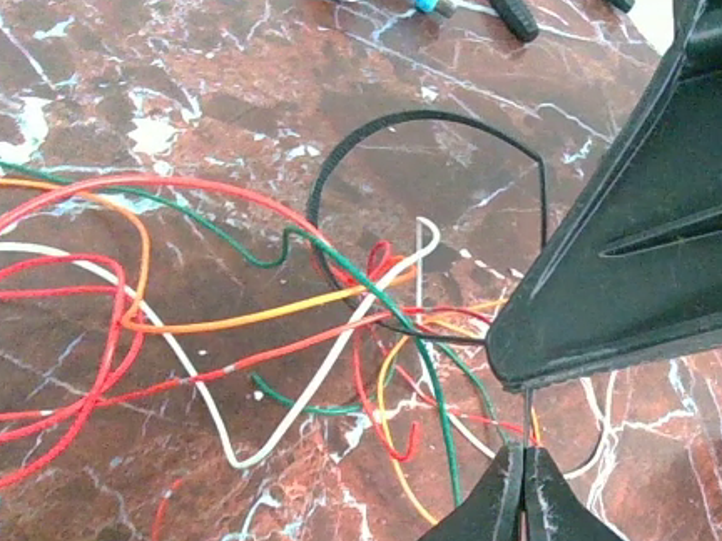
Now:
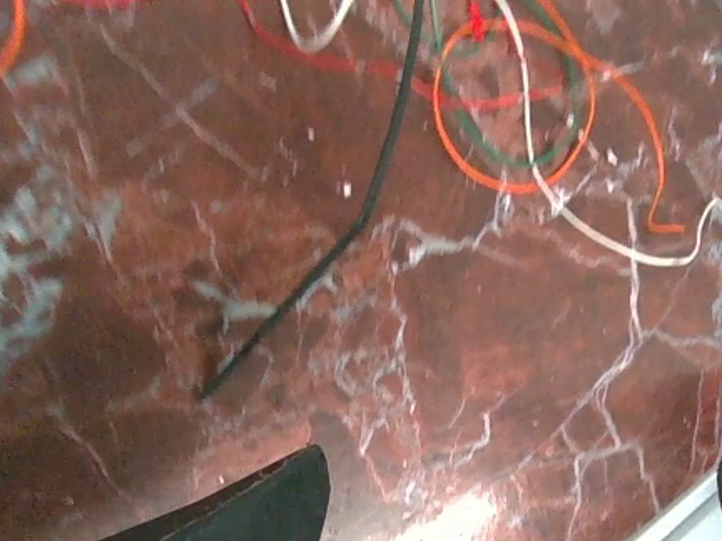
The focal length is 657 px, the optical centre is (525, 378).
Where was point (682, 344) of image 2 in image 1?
[657, 426]
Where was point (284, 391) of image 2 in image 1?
out of view
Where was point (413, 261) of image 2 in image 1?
[354, 443]
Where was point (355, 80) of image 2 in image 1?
[236, 285]
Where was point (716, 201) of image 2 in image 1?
hidden
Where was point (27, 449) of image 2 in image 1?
out of view
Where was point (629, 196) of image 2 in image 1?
hidden
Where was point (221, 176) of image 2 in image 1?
[115, 427]
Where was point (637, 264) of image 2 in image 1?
hidden
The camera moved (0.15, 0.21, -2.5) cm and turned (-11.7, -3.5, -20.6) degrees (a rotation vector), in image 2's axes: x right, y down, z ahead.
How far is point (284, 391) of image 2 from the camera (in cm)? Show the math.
Same point in image 1: out of view, so can't triangulate
Depth ≈ 24.0 cm
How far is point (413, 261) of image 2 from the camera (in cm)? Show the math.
Same point in image 1: (354, 443)
Lens distortion: small
With the camera's turn undone = (354, 443) rotated by (11.7, 3.5, 20.6) degrees = (406, 254)
Disparity in x = 406 − 413 = -7 px, too small to triangulate
Depth ≈ 27.8 cm
